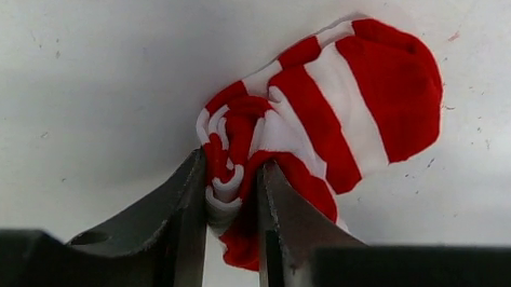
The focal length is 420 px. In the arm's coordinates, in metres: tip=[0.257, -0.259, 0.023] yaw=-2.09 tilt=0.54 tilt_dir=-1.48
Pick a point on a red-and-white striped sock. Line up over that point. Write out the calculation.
Red-and-white striped sock: pixel (345, 105)
Where the gripper would land: (234, 160)
Error right in the image ≈ 0.044 m
Error up in the image ≈ 0.011 m
Image right, in the arm's axes = (cos(yaw), sin(yaw)) = (cos(-2.09), sin(-2.09)) = (-0.496, -0.868)
Image up, in the arm's axes = (-sin(yaw), cos(yaw)) = (0.868, -0.496)
Move = error right · image right + error up · image up = 0.044 · (-0.496, -0.868) + 0.011 · (0.868, -0.496) = (-0.012, -0.044) m
Goal = tip + move = (0.257, -0.259) + (-0.012, -0.044) = (0.245, -0.303) m
Distance to move = √((-0.012)² + (-0.044)²) = 0.046 m
Already lined up (within 0.02 m)? 0.046 ≥ 0.02, so no
